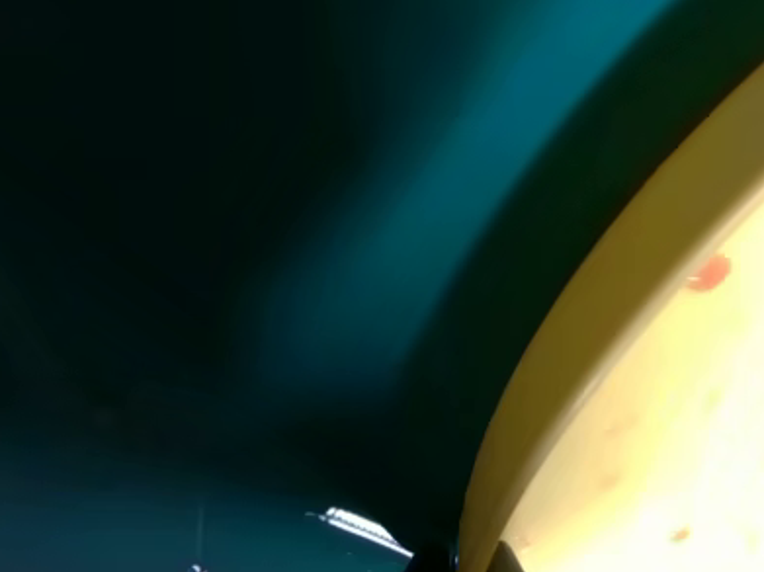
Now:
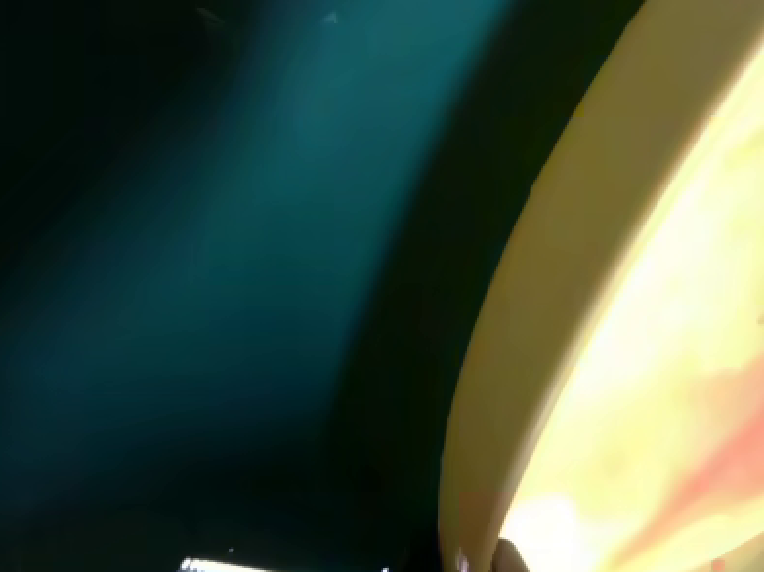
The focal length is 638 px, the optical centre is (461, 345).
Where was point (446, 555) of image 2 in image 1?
on the gripper
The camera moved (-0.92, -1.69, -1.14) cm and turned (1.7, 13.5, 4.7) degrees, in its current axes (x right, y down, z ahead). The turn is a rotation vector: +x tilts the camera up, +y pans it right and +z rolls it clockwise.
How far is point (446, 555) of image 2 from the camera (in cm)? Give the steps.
Same point in image 1: it moves with the camera, so can't triangulate
Estimated depth ~ 8.3 cm
